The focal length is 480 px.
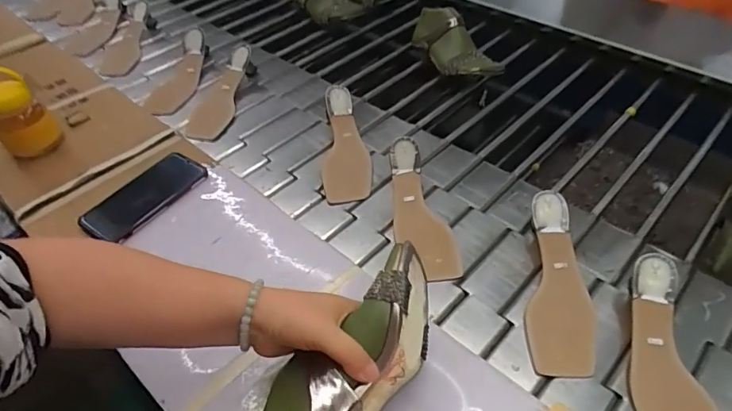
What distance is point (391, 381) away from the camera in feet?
1.356

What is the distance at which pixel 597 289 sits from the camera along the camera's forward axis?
0.593 meters

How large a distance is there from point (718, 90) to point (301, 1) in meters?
0.863

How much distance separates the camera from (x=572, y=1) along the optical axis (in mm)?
1299

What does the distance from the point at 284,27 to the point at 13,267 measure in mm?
906

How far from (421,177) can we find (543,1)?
984 mm

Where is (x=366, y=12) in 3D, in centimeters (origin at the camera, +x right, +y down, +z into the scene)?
(0.1, -43.5, 108.2)

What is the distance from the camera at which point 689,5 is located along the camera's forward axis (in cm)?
109.7

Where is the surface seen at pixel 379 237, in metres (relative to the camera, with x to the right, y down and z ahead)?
(0.019, 0.044, 0.666)

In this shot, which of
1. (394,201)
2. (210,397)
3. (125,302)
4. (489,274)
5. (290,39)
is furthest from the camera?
(290,39)

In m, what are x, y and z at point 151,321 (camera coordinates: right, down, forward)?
(-0.181, 0.098, 0.406)

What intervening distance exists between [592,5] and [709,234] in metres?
0.851

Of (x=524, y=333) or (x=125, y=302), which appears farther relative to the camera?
(x=524, y=333)

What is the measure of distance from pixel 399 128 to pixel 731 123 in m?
0.566

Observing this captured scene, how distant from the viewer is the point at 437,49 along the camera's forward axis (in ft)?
3.196

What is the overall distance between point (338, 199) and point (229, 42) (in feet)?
1.818

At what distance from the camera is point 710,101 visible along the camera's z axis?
85.2cm

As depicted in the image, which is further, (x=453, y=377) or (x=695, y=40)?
(x=695, y=40)

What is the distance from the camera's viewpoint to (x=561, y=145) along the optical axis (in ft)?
3.458

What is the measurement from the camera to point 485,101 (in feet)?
2.971

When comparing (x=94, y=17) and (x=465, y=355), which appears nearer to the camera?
(x=465, y=355)

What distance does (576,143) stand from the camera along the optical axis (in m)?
1.038

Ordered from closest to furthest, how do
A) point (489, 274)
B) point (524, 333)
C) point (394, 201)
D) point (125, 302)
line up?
point (125, 302) → point (524, 333) → point (489, 274) → point (394, 201)
